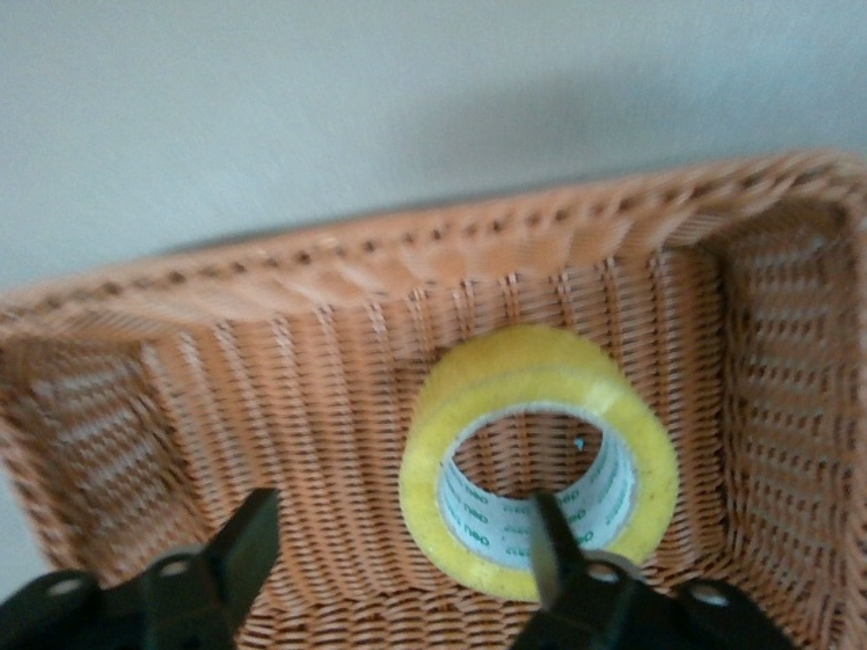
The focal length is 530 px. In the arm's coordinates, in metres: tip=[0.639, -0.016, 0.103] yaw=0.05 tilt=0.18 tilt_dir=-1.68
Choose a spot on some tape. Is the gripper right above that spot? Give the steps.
Tape: pixel (522, 369)
Where the gripper would land: (415, 448)
Error right in the image ≈ 0.043 m
Error up in the image ≈ 0.033 m
Image right, in the arm's axes = (cos(yaw), sin(yaw)) = (cos(0.05), sin(0.05)) = (0.999, 0.050)
Image up, in the arm's axes = (-sin(yaw), cos(yaw)) = (-0.050, 0.999)
Move = error right × image right + error up × image up = 0.043 × (0.999, 0.050) + 0.033 × (-0.050, 0.999) = (0.041, 0.035) m
Goal = tip + move = (0.639, -0.016) + (0.041, 0.035) = (0.680, 0.019) m
Length of the move = √(0.041² + 0.035²) = 0.054 m
Lined up (within 0.02 m)? 0.054 ≥ 0.02, so no
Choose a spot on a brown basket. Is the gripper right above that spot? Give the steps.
Brown basket: pixel (172, 385)
Where the gripper would land: (415, 448)
Error right in the image ≈ -0.126 m
Error up in the image ≈ 0.010 m
Image right, in the arm's axes = (cos(yaw), sin(yaw)) = (cos(0.05), sin(0.05)) = (0.999, 0.050)
Image up, in the arm's axes = (-sin(yaw), cos(yaw)) = (-0.050, 0.999)
Move = error right × image right + error up × image up = -0.126 × (0.999, 0.050) + 0.010 × (-0.050, 0.999) = (-0.126, 0.004) m
Goal = tip + move = (0.639, -0.016) + (-0.126, 0.004) = (0.513, -0.012) m
Length of the move = √((-0.126)² + 0.004²) = 0.126 m
Lined up (within 0.02 m)? 0.126 ≥ 0.02, so no
